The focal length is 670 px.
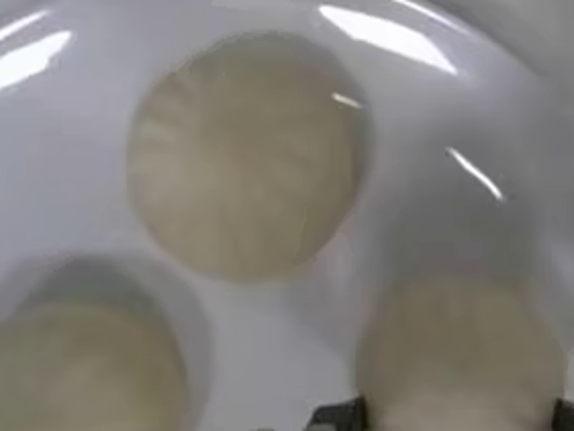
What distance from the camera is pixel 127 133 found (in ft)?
0.85

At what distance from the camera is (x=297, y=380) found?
25.6 cm

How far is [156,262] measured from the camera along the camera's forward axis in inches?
10.45

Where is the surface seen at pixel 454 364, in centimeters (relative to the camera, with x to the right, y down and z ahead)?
(5.8, 5.2, 22.4)

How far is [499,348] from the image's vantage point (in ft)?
0.73

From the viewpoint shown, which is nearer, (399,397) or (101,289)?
(399,397)

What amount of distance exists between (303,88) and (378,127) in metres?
0.03

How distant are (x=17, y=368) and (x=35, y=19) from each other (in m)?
0.12

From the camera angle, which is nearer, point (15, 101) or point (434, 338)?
point (434, 338)

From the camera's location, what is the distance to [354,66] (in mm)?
254

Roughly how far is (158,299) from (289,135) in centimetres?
8.0

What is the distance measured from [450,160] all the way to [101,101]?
0.424 ft

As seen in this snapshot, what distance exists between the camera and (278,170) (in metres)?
0.24

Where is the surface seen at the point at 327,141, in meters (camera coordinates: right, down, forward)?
(0.016, -0.026, 0.244)

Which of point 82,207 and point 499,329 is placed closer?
point 499,329

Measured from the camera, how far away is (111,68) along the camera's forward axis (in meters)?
0.26

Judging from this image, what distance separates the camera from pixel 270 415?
256mm

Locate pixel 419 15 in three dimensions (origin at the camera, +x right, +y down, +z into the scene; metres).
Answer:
(0.049, -0.073, 0.245)

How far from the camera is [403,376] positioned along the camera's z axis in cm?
22.9

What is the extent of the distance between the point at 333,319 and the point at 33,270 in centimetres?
11.1

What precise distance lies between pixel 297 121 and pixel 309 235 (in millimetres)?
41
